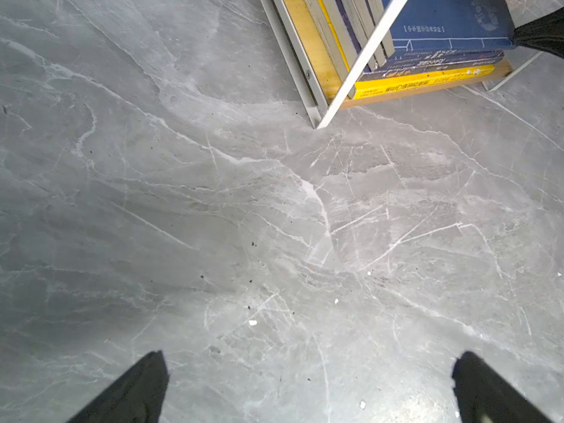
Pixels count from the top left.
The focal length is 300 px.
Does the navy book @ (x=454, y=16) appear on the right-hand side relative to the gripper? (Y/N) Y
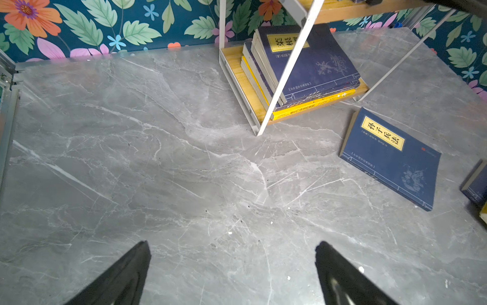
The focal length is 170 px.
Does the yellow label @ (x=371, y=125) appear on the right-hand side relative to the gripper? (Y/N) Y
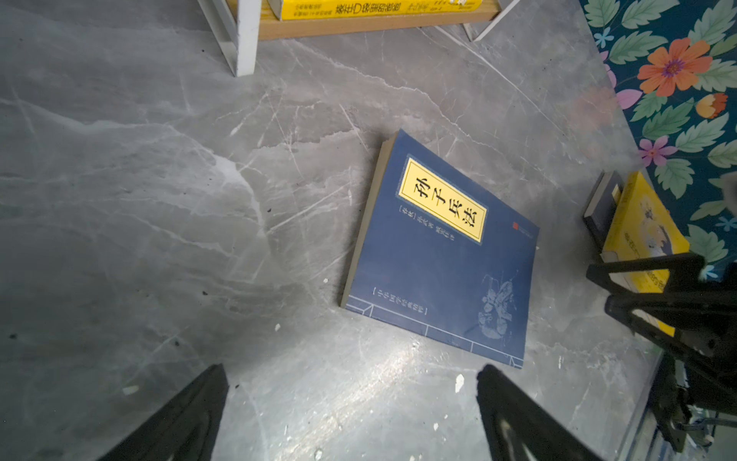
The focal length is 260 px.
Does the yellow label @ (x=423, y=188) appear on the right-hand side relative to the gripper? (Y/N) Y
